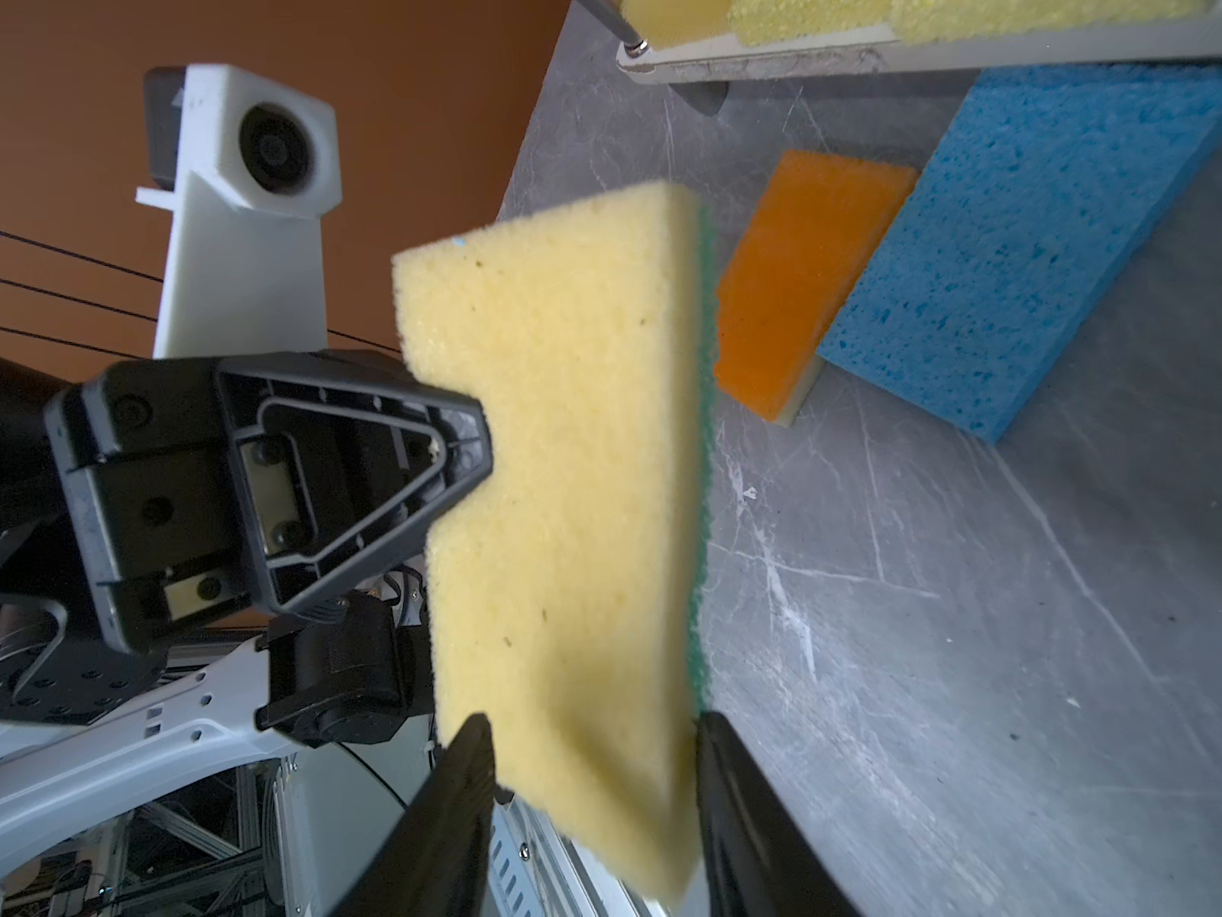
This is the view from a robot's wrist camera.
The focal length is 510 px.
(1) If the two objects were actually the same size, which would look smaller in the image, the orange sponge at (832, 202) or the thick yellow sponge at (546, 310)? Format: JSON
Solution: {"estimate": "the orange sponge"}
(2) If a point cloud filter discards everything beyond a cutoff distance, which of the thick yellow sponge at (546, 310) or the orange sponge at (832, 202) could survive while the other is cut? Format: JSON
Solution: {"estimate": "the thick yellow sponge"}
